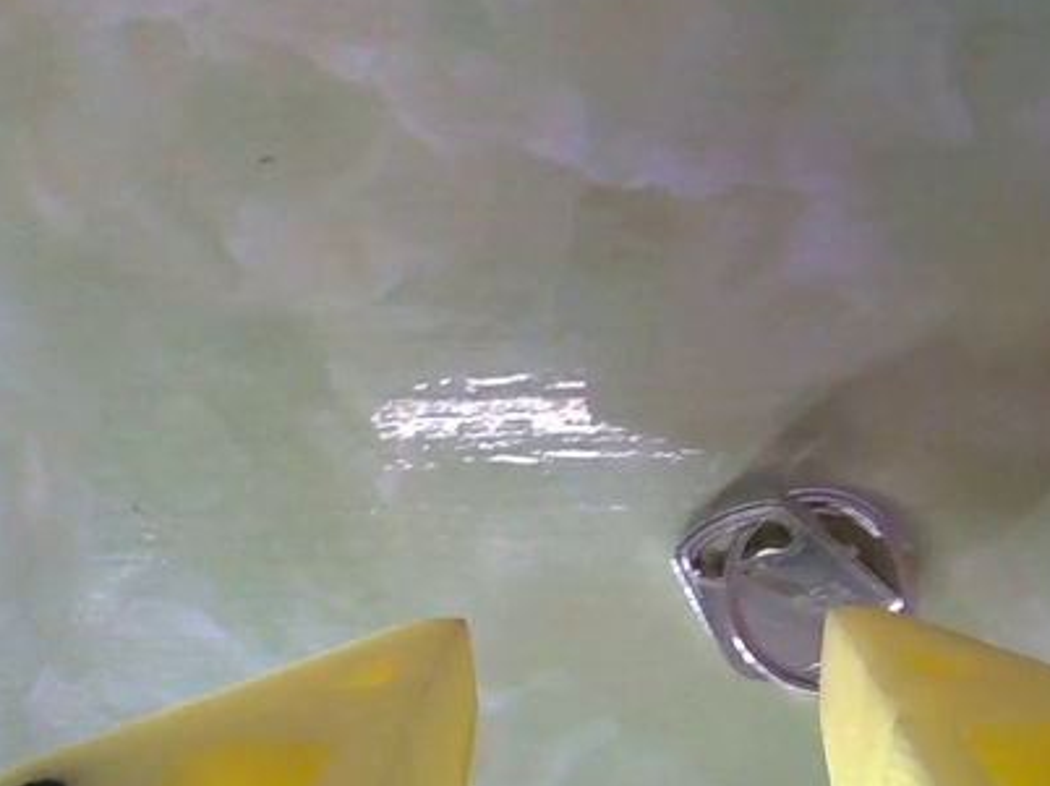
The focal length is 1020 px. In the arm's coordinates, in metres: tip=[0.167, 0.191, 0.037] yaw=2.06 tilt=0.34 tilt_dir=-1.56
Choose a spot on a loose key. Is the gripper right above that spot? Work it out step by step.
Loose key: at (792, 578)
Where the gripper would land: (715, 518)
Error right in the image ≈ 0.009 m
Error up in the image ≈ -0.007 m
Image right, in the arm's axes = (cos(yaw), sin(yaw)) = (cos(2.06), sin(2.06)) = (-0.470, 0.883)
Image up, in the arm's axes = (-sin(yaw), cos(yaw)) = (-0.883, -0.470)
Move = error right · image right + error up · image up = 0.009 · (-0.470, 0.883) + (-0.007) · (-0.883, -0.470) = (0.002, 0.011) m
Goal = tip + move = (0.167, 0.191) + (0.002, 0.011) = (0.169, 0.202) m
Length of the move = √(0.002² + 0.011²) = 0.011 m
Lined up (within 0.02 m)? 0.011 < 0.02, so yes
